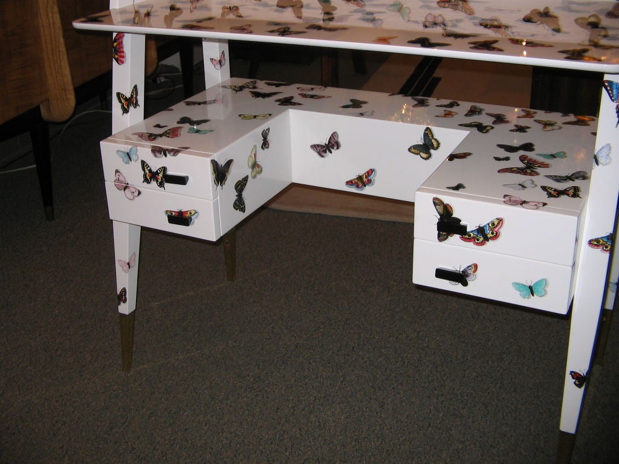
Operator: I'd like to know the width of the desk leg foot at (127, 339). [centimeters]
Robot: Roughly 3.1 centimeters.
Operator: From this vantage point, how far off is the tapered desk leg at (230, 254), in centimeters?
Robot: Roughly 286.0 centimeters.
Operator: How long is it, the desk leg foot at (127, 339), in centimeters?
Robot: Roughly 14.6 centimeters.
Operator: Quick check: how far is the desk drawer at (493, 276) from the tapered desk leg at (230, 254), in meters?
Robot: Roughly 1.064 meters.
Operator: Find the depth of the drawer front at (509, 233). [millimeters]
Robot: Roughly 1924 millimeters.
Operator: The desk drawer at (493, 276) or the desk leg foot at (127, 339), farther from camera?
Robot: The desk leg foot.
